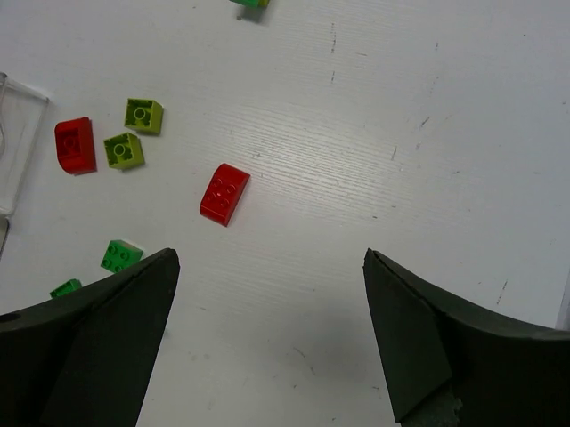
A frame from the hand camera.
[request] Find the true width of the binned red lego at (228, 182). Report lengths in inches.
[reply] 1.3 inches
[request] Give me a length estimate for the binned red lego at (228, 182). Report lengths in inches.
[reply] 2.3 inches
